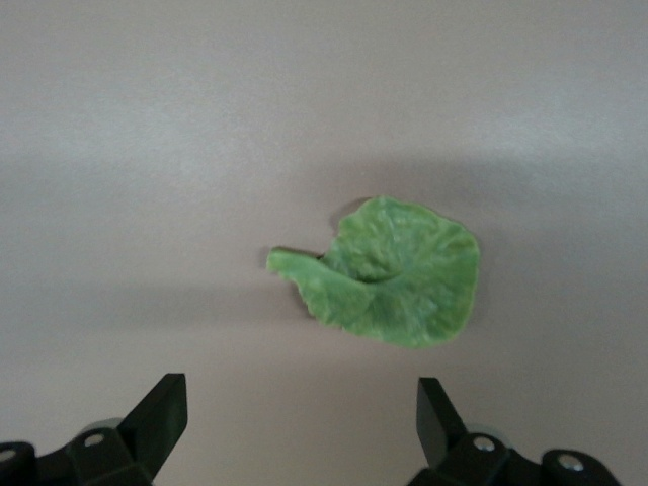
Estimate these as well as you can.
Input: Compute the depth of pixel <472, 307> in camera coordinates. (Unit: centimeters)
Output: 28.7 cm.
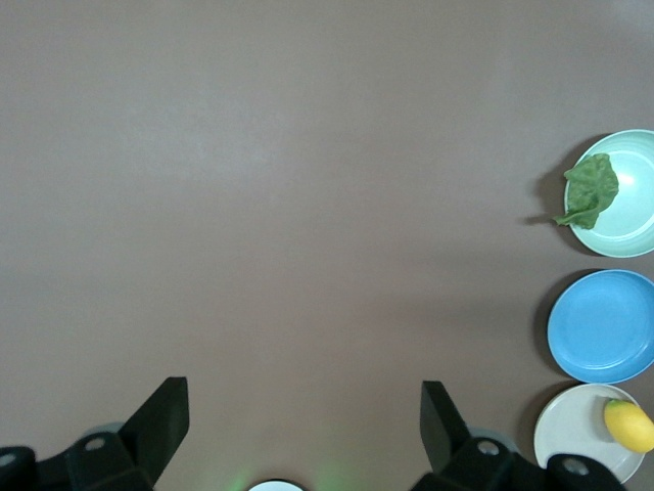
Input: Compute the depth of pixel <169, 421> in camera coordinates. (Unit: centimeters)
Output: 13.3 cm.
